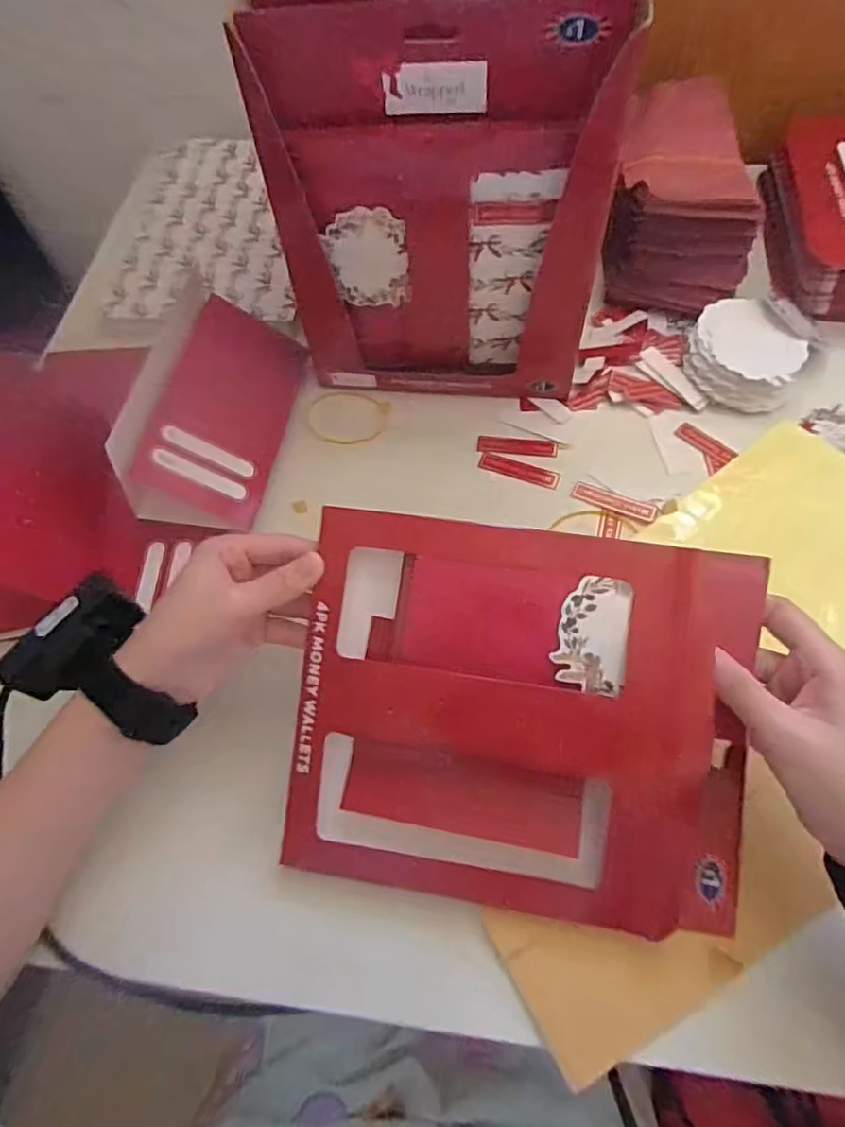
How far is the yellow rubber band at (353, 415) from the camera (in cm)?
48.2
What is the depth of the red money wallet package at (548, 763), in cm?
32.3
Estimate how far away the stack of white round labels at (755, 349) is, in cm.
47.7
